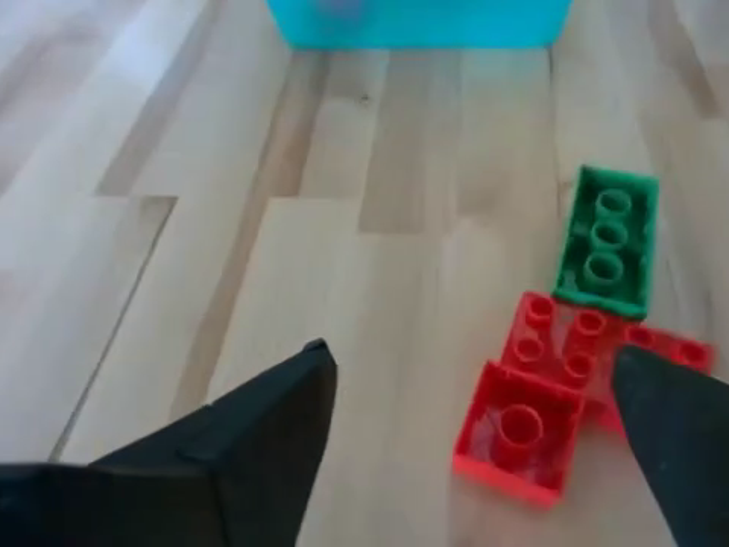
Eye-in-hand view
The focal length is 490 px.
Which of the green block seen at column 606, row 234 or the red blocks seen at column 529, row 411 survives longer if the picture is cropped downward from its top?
[A] the green block
[B] the red blocks

[B]

To hold on to the green block seen at column 606, row 234 with a single half-width crop, which side should I cut away, left or right?
[A] right
[B] left

[B]

